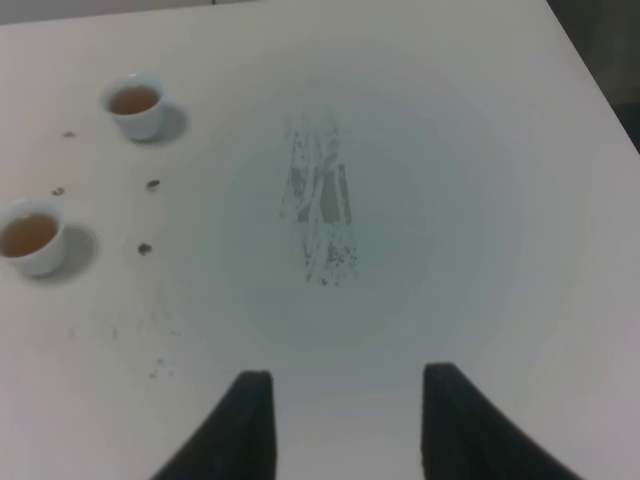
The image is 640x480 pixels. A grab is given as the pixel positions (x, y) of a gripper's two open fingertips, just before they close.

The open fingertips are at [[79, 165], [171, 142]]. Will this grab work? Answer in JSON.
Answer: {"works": false, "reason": "slips"}

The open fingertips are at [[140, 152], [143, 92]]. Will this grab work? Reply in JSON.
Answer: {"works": true}

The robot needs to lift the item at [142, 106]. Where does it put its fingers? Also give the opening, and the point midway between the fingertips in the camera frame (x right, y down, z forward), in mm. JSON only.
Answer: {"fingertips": [[96, 133], [183, 110]], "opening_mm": 76, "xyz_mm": [-154, -106, 526]}

